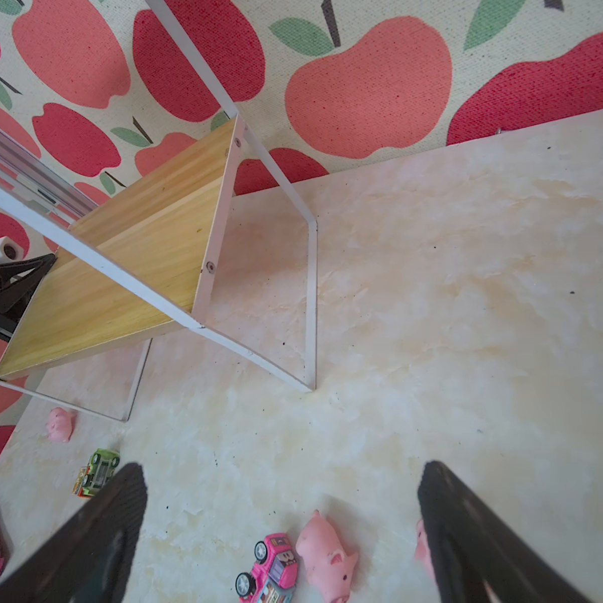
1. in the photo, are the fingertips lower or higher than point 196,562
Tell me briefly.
In the photo, the fingertips appear higher than point 196,562.
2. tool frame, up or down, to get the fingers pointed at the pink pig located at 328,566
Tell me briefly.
Move down.
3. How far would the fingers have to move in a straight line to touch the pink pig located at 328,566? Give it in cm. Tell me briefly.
Approximately 17.6cm.
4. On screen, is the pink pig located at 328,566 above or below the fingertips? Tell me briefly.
In the image, the pink pig located at 328,566 is below the fingertips.
